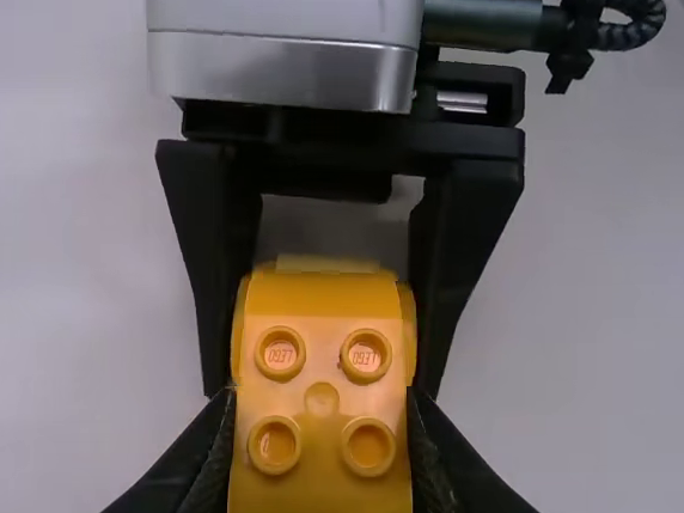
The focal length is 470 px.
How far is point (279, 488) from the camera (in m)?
0.08
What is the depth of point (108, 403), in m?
0.15
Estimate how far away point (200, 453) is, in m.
0.07
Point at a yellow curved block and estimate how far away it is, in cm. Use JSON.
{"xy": [323, 337], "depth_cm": 9.1}
